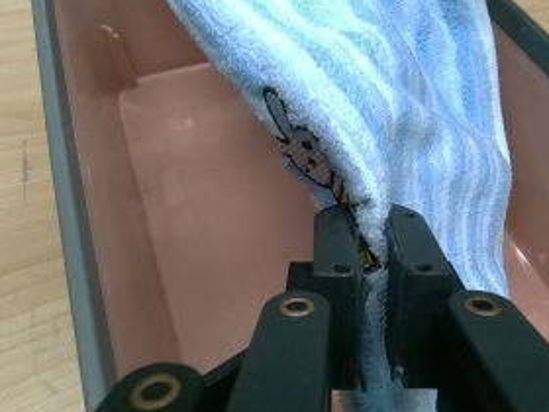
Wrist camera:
(1) how far is it the surface at <216, 161> to the surface at <240, 144>
Solution: 1.8 centimeters
(2) Tell me the distance from the viewpoint to the pink tub near <199, 195>.
Solution: 23.0 centimeters
(3) At which pixel can you see the towel, and how far away, in centimeters?
Solution: <397, 106>, 11.3 centimeters
